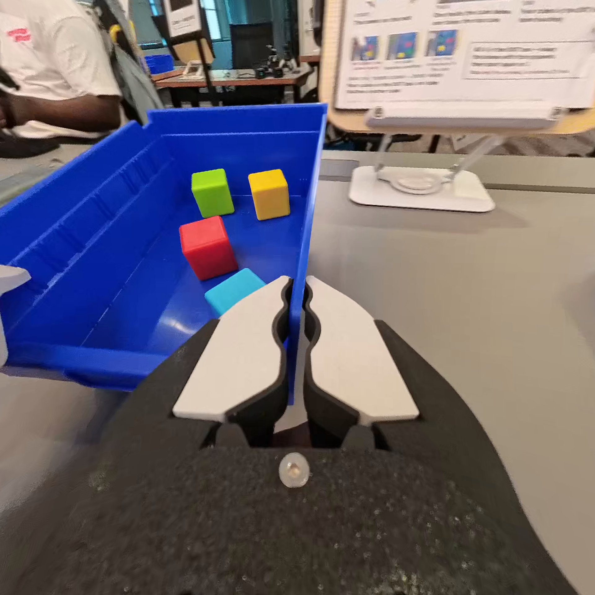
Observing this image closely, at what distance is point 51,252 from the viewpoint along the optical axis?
7.59 inches

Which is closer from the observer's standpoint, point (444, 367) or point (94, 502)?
point (94, 502)

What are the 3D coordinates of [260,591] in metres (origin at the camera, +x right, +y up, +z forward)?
(-0.005, -0.043, 0.036)

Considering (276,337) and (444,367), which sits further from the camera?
(444,367)

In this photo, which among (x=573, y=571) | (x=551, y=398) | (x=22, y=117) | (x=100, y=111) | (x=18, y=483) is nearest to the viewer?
(x=573, y=571)

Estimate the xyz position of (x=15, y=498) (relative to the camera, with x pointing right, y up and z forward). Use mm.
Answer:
(-187, -133, 166)

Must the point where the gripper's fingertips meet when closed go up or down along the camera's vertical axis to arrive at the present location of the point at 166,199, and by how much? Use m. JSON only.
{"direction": "up", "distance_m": 0.115}

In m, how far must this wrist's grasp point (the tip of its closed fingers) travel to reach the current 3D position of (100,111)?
1.17

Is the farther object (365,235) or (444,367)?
(365,235)

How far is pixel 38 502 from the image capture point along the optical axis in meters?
0.16

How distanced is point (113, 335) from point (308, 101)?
7.999 feet

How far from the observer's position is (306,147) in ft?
0.97

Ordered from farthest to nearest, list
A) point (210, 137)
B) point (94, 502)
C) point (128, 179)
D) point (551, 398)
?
1. point (210, 137)
2. point (128, 179)
3. point (551, 398)
4. point (94, 502)

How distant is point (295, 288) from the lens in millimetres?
119

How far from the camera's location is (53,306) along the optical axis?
19.2cm

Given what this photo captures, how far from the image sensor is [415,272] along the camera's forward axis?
0.30m

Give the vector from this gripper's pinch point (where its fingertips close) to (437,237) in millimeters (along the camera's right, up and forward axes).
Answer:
(196, 74, 206)

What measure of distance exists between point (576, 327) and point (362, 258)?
217 millimetres

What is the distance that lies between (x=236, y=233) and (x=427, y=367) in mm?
268

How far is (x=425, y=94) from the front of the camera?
30.1cm

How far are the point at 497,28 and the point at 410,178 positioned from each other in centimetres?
19.9

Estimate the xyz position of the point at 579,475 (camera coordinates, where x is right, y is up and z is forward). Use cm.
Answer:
(18.3, -11.6, 16.2)

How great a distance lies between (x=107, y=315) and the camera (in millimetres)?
232

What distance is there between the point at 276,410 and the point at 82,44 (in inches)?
51.01

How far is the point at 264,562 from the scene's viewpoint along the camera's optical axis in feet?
0.13

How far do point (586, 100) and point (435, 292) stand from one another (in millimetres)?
271

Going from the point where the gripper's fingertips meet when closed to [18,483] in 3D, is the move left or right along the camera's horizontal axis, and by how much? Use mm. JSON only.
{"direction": "left", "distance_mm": 191}
